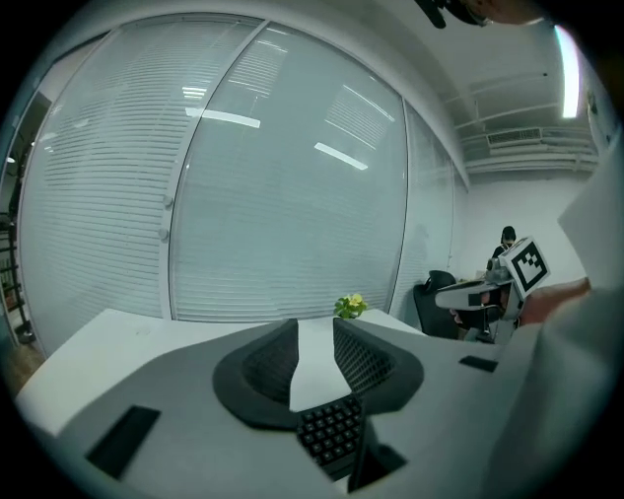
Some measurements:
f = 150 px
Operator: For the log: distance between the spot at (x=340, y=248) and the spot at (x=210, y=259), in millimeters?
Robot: Around 489 mm, point to point.
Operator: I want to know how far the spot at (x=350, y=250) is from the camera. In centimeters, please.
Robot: Maybe 65.8 cm.
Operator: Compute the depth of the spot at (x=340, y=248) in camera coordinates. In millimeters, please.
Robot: Somewhere near 630 mm.
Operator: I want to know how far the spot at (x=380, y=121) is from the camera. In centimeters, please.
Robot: That's 67.7 cm.
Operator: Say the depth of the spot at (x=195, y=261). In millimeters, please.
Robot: Depth: 378 mm.
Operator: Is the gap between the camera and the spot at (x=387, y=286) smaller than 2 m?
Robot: yes
